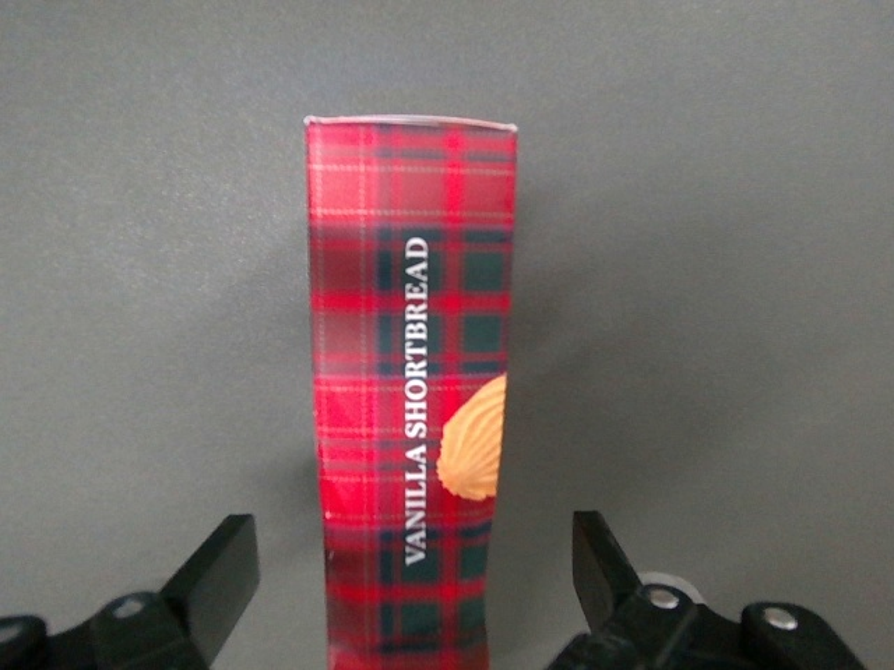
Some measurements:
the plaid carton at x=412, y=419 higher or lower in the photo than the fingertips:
higher
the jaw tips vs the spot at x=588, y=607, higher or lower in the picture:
higher
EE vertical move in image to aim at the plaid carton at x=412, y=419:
up
